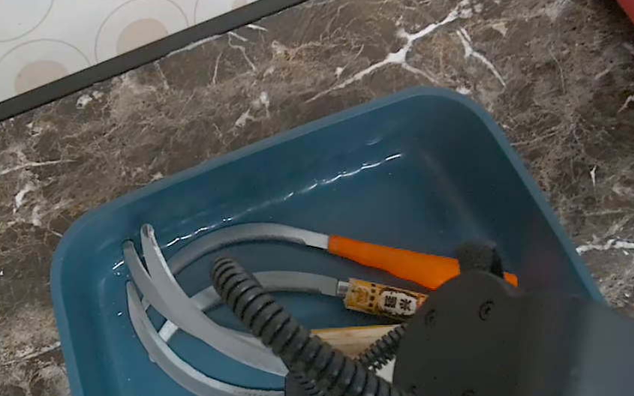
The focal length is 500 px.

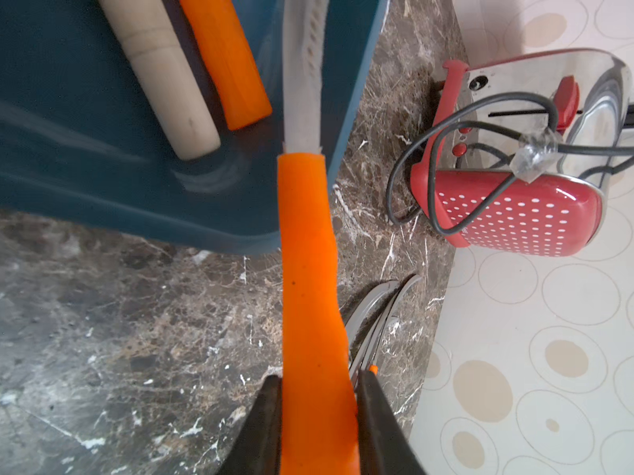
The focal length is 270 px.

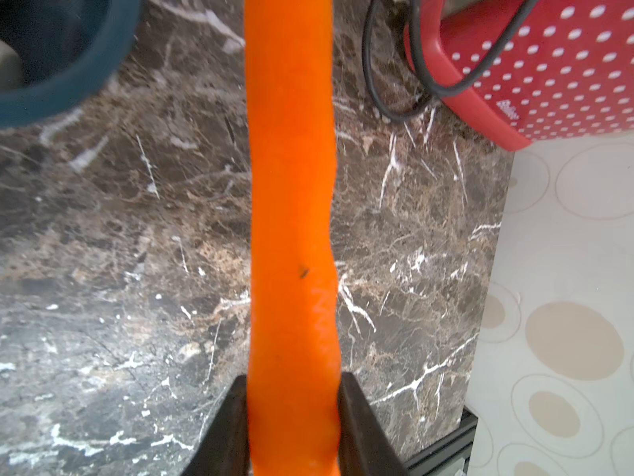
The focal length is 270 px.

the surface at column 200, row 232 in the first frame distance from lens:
16.6 inches
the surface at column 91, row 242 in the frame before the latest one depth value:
5.1 inches
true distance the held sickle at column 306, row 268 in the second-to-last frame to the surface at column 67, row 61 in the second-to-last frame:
5.0 inches
